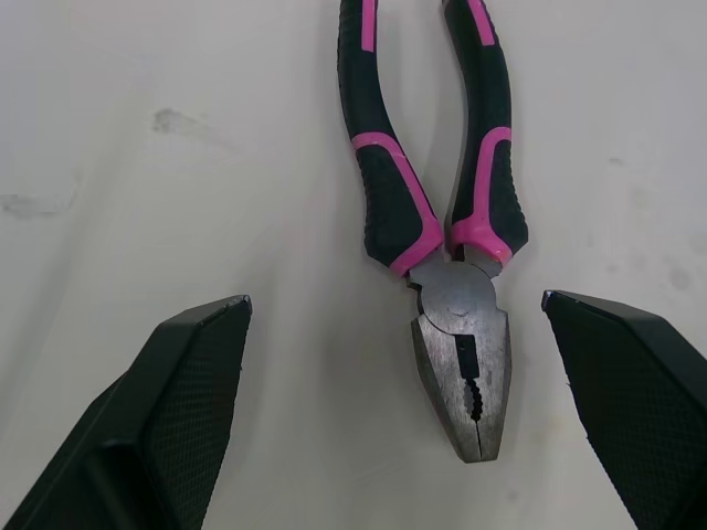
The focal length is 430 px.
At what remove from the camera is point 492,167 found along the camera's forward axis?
13.0 centimetres

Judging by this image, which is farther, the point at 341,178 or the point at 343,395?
the point at 341,178

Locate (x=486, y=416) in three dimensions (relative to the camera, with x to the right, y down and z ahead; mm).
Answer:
(33, 38, 110)

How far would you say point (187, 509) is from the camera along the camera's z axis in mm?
65

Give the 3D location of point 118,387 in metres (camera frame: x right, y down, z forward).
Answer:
(-0.034, 0.017, 0.062)

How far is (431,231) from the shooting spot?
0.403ft

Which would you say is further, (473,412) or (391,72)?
(391,72)

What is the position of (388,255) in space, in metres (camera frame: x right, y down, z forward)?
(0.009, -0.003, 0.122)

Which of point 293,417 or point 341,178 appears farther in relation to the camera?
point 341,178

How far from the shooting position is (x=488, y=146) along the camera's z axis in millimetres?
133

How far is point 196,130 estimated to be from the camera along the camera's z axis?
150mm

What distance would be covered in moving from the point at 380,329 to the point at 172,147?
0.306ft

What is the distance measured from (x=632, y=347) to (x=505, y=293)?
0.226 feet

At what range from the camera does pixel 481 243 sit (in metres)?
0.123

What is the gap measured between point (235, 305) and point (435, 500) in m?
0.078

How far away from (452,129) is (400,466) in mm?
113

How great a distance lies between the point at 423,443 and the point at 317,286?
56 millimetres

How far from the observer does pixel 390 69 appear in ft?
0.531

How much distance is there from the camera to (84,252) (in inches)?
5.34

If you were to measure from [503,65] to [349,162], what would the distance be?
60mm

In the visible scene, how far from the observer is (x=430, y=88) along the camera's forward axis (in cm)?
16.0
